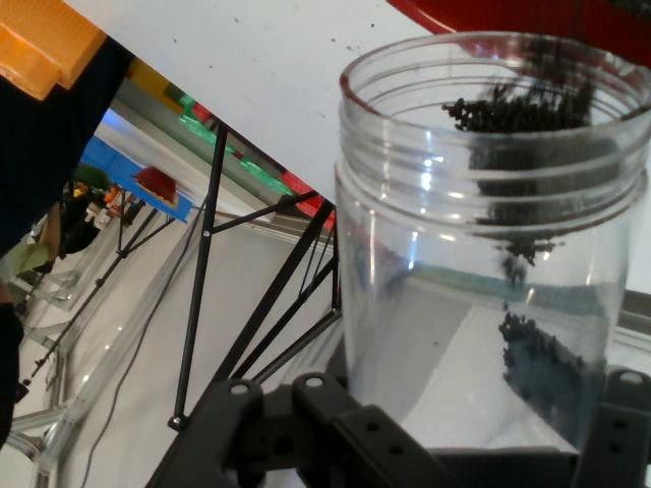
Which of point (276, 102) and point (138, 407) is at the front, depth-wise? Tell me briefly.
point (276, 102)
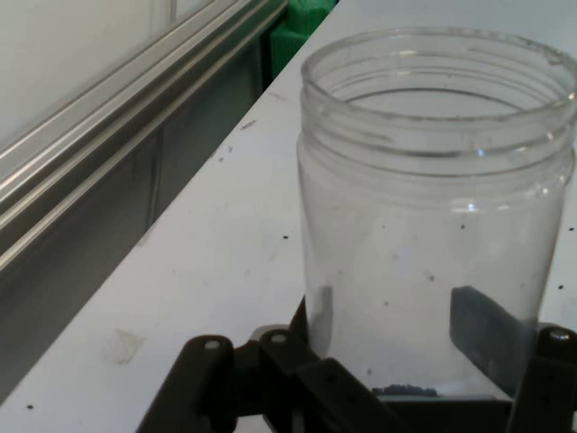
Which of point (556, 280) and point (35, 394) is at the front, depth-wise? Tell me briefly.
point (35, 394)
